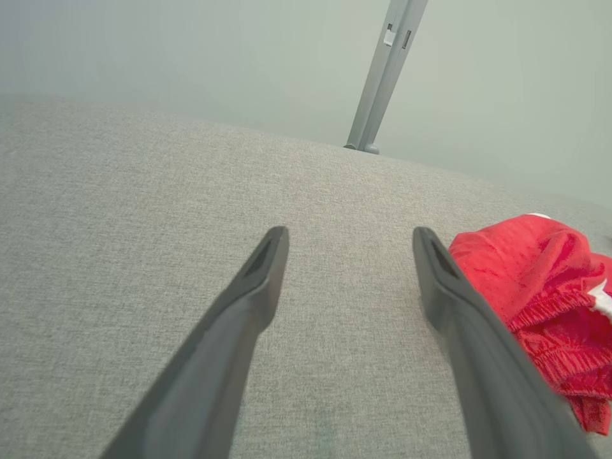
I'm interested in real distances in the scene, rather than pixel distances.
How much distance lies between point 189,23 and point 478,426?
64.0 centimetres

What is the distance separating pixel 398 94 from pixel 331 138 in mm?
174

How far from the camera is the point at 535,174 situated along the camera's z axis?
30.88 inches

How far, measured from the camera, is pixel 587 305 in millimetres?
155

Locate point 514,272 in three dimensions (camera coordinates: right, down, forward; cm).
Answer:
(13.7, 2.9, 19.0)

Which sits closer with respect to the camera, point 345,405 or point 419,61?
point 345,405

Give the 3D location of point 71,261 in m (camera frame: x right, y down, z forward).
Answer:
(-0.142, 0.019, 0.200)

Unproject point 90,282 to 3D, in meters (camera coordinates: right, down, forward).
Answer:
(-0.125, 0.031, 0.193)

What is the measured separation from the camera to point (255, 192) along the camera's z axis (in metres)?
0.29

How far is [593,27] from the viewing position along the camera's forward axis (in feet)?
1.74

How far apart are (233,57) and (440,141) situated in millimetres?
492

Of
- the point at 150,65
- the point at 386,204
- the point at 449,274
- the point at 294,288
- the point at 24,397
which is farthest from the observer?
the point at 150,65

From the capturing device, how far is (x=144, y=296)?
0.19 meters

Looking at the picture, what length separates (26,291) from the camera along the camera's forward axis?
183mm

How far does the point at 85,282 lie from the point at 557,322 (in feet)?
0.93

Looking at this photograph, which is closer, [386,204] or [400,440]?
[400,440]

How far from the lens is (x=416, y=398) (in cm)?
17.9

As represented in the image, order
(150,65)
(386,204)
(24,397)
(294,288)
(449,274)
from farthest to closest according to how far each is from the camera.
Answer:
(150,65) > (386,204) > (294,288) > (24,397) > (449,274)

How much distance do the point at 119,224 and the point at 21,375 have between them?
103mm

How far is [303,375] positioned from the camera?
7.02 inches

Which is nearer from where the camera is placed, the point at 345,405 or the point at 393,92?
the point at 345,405

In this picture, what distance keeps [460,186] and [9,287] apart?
42.8 centimetres

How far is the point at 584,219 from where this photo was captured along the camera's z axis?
1.324 feet
